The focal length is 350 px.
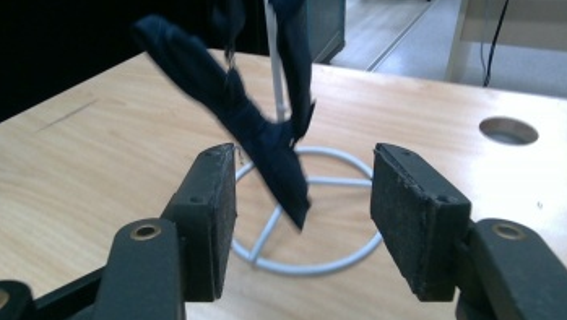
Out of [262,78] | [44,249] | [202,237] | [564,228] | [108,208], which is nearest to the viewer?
[202,237]

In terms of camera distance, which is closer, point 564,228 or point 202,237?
point 202,237

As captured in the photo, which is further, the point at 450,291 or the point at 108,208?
the point at 108,208

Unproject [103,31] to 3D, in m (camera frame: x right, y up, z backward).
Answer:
(-0.593, 0.423, -1.137)

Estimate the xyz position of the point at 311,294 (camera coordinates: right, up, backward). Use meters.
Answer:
(0.017, -0.085, -0.223)

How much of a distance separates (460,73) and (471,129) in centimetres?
128.7

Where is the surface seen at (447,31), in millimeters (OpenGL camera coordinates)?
(1034, 811, -2222)

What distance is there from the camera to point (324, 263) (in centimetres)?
23.6

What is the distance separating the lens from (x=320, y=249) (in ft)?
0.82

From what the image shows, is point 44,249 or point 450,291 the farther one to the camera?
point 44,249

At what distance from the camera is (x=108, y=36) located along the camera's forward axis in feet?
3.79

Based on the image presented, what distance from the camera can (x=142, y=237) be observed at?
0.217ft

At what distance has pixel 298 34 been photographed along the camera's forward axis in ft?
0.41

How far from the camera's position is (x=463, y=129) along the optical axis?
0.35 metres

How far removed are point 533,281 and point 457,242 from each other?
0.02 m

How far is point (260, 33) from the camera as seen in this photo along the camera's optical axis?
4.487ft

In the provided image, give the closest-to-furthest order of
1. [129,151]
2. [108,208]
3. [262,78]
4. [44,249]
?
[44,249], [108,208], [129,151], [262,78]

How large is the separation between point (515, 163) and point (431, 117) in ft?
0.30

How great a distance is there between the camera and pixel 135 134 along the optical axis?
0.39 metres

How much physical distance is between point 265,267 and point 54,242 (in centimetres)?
17.2

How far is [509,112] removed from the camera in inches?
14.32

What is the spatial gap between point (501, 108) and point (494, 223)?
36.1 cm

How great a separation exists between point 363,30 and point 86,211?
238.3 cm
